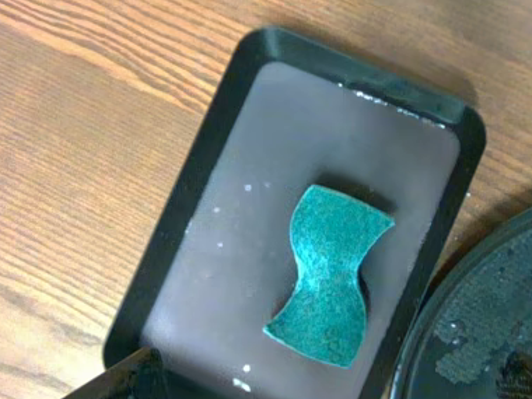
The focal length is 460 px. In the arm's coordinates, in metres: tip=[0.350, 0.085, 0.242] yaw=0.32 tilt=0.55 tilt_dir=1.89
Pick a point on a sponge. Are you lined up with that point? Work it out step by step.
Sponge: pixel (336, 227)
Going straight down, the gripper lands at: (330, 290)
Gap right in the picture ≈ 0.004 m
Gap up in the picture ≈ 0.044 m
Picture right, in the arm's axes = (cos(yaw), sin(yaw)) = (cos(0.32), sin(0.32)) = (0.949, 0.315)
Picture up, in the arm's axes = (-sin(yaw), cos(yaw)) = (-0.315, 0.949)
Move = gap right × picture right + gap up × picture up = 0.004 × (0.949, 0.315) + 0.044 × (-0.315, 0.949) = (-0.010, 0.043) m
Target = tip + move = (0.350, 0.085) + (-0.010, 0.043) = (0.340, 0.128) m
Distance to move = √((-0.010)² + 0.043²) = 0.044 m
Lined up (within 0.02 m)? 0.044 ≥ 0.02, so no
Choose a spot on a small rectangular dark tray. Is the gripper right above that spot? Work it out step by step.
Small rectangular dark tray: pixel (270, 45)
Going straight down, the gripper lands at: (330, 290)
Gap right in the picture ≈ -0.047 m
Gap up in the picture ≈ 0.184 m
Picture right, in the arm's axes = (cos(yaw), sin(yaw)) = (cos(0.32), sin(0.32)) = (0.949, 0.315)
Picture up, in the arm's axes = (-sin(yaw), cos(yaw)) = (-0.315, 0.949)
Move = gap right × picture right + gap up × picture up = -0.047 × (0.949, 0.315) + 0.184 × (-0.315, 0.949) = (-0.103, 0.160) m
Target = tip + move = (0.350, 0.085) + (-0.103, 0.160) = (0.247, 0.245) m
Distance to move = √((-0.103)² + 0.160²) = 0.190 m
Lined up (within 0.02 m)? 0.190 ≥ 0.02, so no
